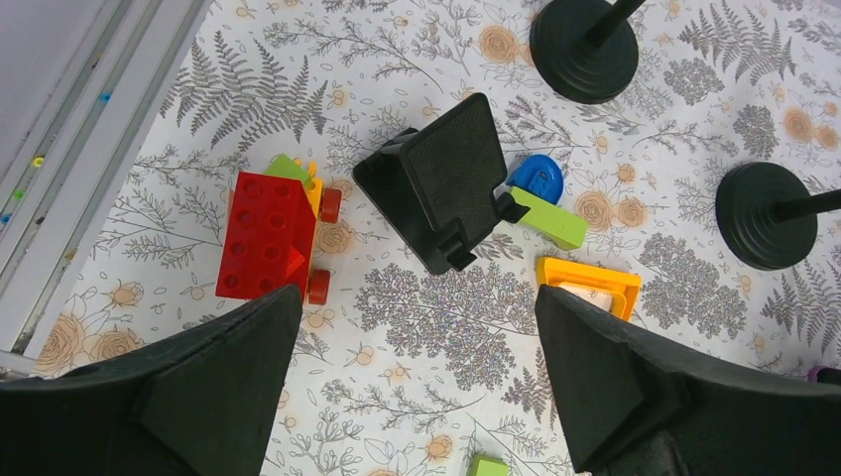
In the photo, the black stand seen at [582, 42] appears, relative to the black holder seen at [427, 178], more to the right.
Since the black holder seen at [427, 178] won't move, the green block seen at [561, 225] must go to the left in the image to meet it.
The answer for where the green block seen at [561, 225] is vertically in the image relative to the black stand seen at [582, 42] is down.
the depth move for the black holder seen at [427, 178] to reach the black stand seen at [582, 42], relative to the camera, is farther
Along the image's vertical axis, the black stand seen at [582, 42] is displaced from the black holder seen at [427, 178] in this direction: up.
